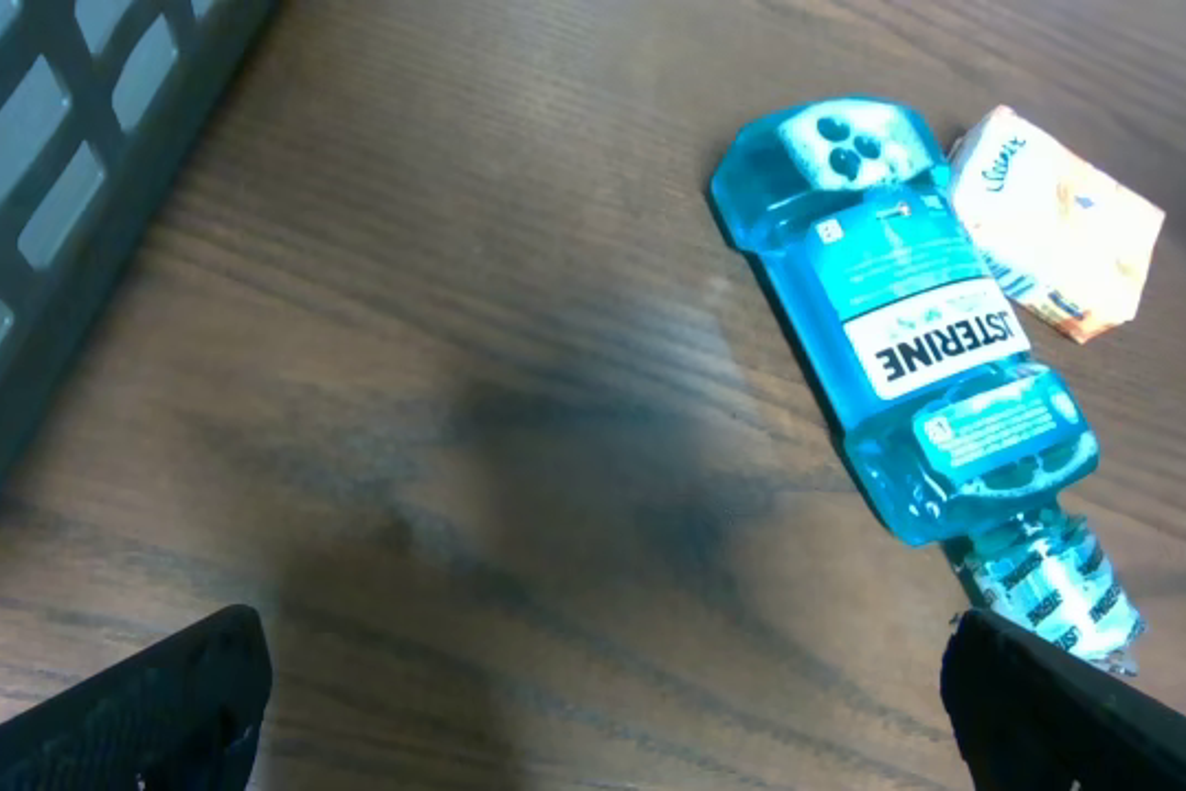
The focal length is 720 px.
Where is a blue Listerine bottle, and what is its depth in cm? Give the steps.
Position in the image: (969, 436)
Opposite edges: (845, 446), (1028, 347)
Size in the image = √((1028 - 845)² + (446 - 347)²) = 208 px
Physical size ≈ 5.7 cm
Distance from the camera = focal length · physical size / size in the image = 720 · 5.7 / 208 = 19.7 cm
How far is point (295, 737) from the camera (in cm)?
16.3
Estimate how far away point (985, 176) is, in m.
0.236
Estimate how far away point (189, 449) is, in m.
0.180
